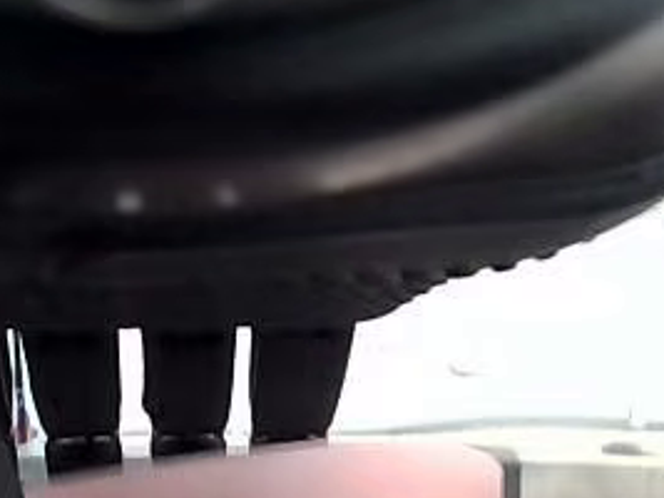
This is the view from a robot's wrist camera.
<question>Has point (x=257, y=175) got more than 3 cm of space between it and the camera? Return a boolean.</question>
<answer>True</answer>
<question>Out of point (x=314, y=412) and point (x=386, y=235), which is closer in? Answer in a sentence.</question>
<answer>Point (x=386, y=235) is closer to the camera.</answer>
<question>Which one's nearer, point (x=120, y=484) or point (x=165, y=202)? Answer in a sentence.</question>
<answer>Point (x=165, y=202) is nearer.</answer>
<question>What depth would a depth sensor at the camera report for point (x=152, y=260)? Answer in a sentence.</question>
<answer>That's 6.2 cm.</answer>
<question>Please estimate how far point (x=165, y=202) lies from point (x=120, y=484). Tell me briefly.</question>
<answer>Roughly 4.8 cm.</answer>
